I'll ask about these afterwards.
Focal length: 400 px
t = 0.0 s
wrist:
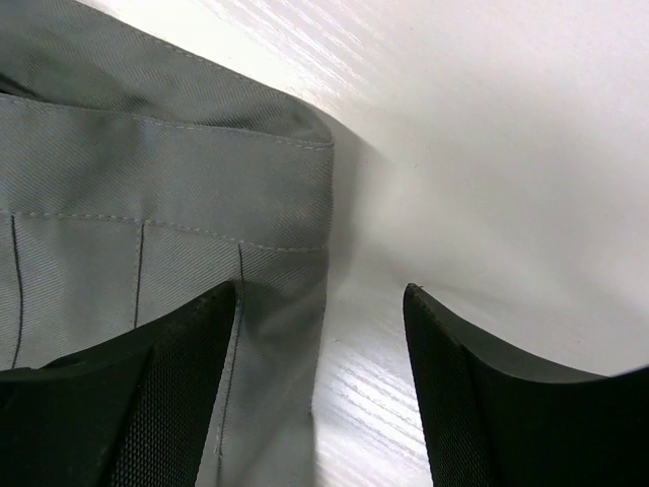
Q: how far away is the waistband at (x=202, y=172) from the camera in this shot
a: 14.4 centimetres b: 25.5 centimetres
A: a: 14.4 centimetres
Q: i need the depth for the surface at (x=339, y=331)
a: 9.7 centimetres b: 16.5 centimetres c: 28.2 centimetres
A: b: 16.5 centimetres
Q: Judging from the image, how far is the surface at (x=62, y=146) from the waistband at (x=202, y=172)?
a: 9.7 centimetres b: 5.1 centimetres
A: b: 5.1 centimetres
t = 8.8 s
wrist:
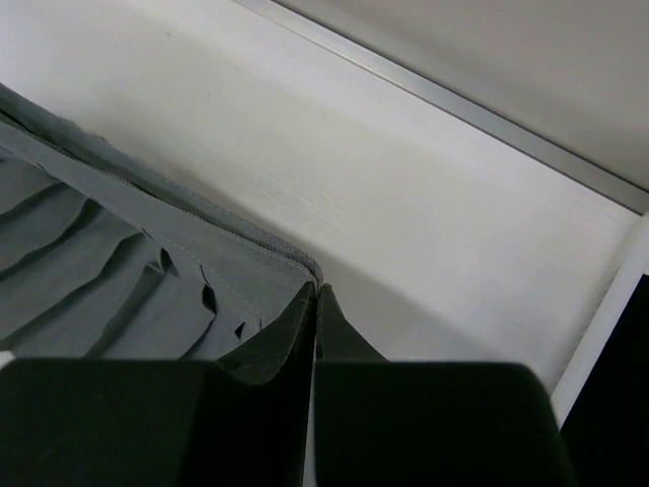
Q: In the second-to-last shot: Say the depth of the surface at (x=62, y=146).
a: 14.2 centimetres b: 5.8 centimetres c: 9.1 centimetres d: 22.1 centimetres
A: a: 14.2 centimetres
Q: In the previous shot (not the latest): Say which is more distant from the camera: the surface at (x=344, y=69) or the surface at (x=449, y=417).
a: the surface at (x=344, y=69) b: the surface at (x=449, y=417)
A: a: the surface at (x=344, y=69)
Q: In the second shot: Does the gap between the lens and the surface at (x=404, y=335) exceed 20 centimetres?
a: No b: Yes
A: b: Yes
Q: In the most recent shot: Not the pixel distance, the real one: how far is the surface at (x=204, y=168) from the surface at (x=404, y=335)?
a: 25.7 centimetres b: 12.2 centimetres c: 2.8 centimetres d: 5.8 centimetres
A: a: 25.7 centimetres
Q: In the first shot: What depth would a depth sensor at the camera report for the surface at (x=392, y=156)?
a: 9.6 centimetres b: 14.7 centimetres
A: b: 14.7 centimetres
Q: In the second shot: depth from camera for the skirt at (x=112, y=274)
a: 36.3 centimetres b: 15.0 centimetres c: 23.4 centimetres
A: a: 36.3 centimetres
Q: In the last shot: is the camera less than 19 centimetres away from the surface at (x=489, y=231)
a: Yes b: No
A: b: No
